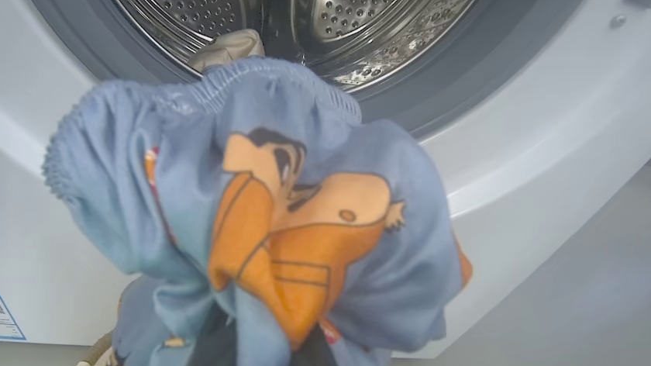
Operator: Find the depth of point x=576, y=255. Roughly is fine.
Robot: approx. 33 in
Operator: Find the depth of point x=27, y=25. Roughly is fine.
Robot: approx. 7 in
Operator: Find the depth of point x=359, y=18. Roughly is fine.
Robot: approx. 22 in
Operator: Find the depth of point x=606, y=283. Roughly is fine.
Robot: approx. 31 in
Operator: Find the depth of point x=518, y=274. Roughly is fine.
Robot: approx. 16 in
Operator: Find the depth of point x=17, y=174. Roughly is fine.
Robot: approx. 9 in
